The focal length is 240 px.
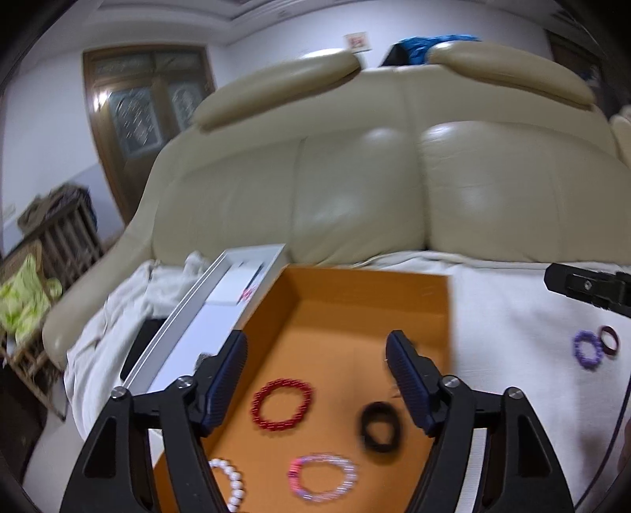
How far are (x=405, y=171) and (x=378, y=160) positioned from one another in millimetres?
51

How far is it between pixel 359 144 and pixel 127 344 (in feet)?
1.834

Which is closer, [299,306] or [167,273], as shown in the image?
[299,306]

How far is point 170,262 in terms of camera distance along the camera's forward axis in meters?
0.557

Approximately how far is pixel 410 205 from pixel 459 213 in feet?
0.281

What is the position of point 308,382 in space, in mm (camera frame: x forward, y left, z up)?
(231, 7, -114)

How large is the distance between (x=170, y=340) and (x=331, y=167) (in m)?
0.398

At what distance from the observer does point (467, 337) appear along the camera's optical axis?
0.732 ft

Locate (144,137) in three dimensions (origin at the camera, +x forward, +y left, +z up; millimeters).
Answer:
(1989, 2009, 1568)

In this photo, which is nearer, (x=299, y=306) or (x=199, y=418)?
(x=199, y=418)

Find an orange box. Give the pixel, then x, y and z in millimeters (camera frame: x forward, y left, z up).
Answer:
(355, 300), at (292, -49, -36)

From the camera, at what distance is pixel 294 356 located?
0.855 ft

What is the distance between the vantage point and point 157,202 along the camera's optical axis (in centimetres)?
66.0

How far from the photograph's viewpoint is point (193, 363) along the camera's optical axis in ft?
0.924

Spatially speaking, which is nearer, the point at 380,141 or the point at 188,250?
the point at 380,141

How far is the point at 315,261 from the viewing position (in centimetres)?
41.8

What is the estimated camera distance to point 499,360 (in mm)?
184

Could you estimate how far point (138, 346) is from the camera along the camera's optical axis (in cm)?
30.8
